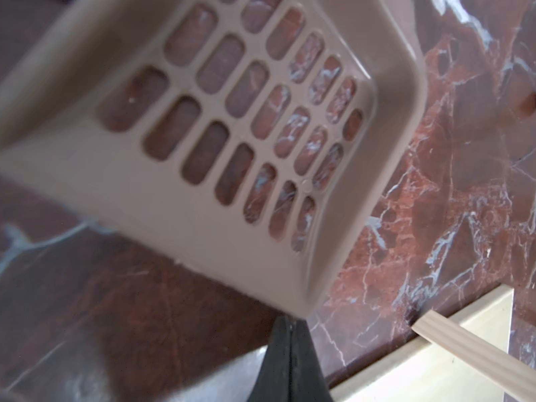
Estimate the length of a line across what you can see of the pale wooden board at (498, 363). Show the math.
Actual span ≈ 1.5 cm
Edges: (489, 379), (505, 352)
Span in pixels = sqrt((505 - 489)^2 + (379 - 352)^2) = 31 px
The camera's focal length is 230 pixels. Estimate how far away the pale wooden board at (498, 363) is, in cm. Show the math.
Depth = focal length * actual span / span in pixels = 230 * 1.5 / 31 = 11.1 cm
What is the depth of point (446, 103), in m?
0.128
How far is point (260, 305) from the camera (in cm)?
9.4
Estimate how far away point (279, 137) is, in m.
0.084
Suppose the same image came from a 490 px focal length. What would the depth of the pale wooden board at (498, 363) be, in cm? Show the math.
Depth = focal length * actual span / span in pixels = 490 * 1.5 / 31 = 23.7 cm
